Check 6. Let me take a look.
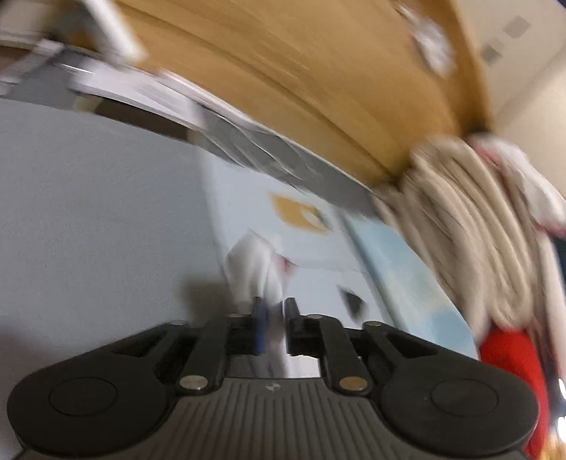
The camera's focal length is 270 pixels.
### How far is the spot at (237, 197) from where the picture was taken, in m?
0.380

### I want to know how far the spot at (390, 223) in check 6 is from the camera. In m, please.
0.748

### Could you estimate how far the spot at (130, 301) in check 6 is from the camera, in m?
0.192

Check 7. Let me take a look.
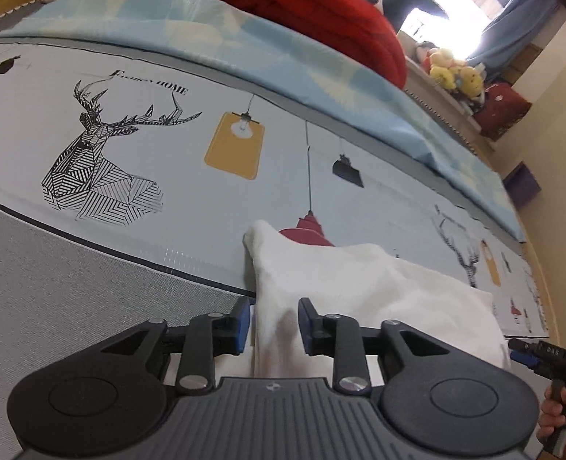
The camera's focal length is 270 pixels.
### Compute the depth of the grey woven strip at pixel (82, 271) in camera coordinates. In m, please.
0.164

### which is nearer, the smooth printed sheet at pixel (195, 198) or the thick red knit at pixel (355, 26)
smooth printed sheet

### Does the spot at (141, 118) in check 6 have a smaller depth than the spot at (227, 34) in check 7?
yes

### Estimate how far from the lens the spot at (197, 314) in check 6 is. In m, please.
0.230

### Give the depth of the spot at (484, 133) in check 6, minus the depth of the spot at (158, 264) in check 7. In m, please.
0.577

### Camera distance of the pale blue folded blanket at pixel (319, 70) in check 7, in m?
0.557

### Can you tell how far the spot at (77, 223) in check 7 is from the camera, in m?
0.180

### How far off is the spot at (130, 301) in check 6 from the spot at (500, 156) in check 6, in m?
0.981

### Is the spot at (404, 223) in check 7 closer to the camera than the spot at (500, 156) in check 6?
yes

